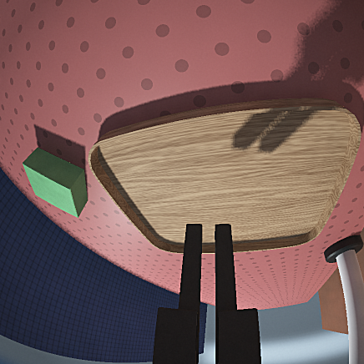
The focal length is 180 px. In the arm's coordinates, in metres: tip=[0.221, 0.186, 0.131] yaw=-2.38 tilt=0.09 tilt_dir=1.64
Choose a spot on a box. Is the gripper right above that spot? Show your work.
Box: at (57, 181)
Going straight down, the gripper lands at: (212, 184)
Gap right in the picture ≈ -0.166 m
Gap up in the picture ≈ 0.020 m
Picture right, in the arm's axes = (cos(yaw), sin(yaw)) = (cos(-2.38), sin(-2.38)) = (-0.724, -0.690)
Picture up, in the arm's axes = (-sin(yaw), cos(yaw)) = (0.690, -0.724)
Move = gap right × picture right + gap up × picture up = -0.166 × (-0.724, -0.690) + 0.020 × (0.690, -0.724) = (0.134, 0.100) m
New position = tip + move = (0.221, 0.186) + (0.134, 0.100) = (0.355, 0.286) m
Distance to move = √(0.134² + 0.100²) = 0.167 m
Lined up (within 0.02 m)? 0.167 ≥ 0.02, so no
